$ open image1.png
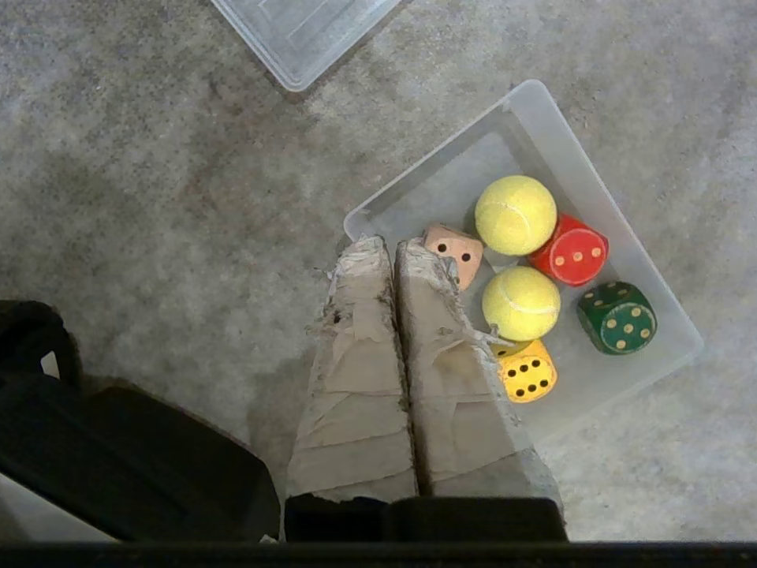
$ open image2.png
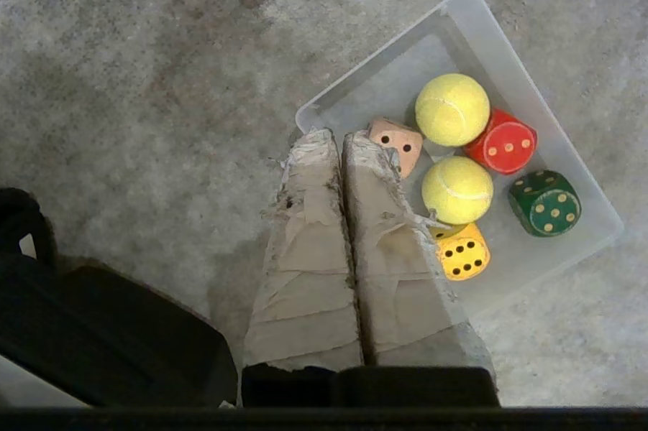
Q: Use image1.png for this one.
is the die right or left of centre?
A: Right.
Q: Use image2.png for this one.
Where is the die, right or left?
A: Right.
